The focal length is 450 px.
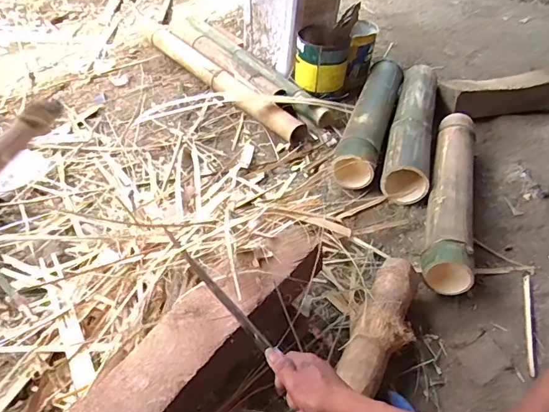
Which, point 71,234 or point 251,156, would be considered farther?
point 251,156

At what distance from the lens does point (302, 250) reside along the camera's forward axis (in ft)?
2.609

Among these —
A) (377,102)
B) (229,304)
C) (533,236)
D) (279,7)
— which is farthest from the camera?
(279,7)

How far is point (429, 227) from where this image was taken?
3.320ft

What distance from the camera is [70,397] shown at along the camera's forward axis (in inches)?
30.31

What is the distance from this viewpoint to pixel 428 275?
3.158 feet

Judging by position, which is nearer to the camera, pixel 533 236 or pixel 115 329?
pixel 115 329

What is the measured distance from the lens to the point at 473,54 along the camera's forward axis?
6.148ft

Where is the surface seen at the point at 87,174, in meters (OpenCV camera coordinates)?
(-0.499, -0.085, 1.214)

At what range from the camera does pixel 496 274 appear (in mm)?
1051

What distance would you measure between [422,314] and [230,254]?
45.5 cm

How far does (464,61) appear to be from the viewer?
6.169 feet

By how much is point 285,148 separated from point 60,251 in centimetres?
66.4

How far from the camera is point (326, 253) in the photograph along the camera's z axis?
3.404 feet

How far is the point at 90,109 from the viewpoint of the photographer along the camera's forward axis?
140.4 centimetres

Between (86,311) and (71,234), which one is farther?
(71,234)

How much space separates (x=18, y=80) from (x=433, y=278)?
1555 millimetres

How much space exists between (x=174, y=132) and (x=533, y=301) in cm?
105.3

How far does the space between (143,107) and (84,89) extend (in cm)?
25.6

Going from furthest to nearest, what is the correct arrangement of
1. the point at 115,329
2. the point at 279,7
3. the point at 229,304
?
the point at 279,7 > the point at 115,329 > the point at 229,304

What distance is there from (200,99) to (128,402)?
1.078 meters

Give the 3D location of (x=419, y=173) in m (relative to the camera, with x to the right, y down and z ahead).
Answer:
(0.360, -0.080, 1.095)

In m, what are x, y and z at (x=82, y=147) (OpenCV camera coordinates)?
(-0.540, -0.165, 1.279)
